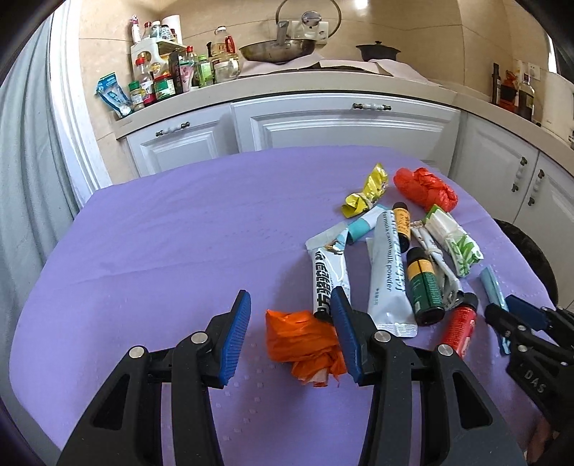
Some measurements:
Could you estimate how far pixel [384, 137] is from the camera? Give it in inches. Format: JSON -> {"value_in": 22.9}
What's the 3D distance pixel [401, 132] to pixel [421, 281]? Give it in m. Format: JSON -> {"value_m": 0.621}
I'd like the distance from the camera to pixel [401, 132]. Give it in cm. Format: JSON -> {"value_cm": 56.9}
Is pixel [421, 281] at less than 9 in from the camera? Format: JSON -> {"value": true}
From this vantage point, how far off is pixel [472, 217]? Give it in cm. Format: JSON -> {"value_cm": 21.9}
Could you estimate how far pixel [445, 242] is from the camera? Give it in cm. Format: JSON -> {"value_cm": 17.7}
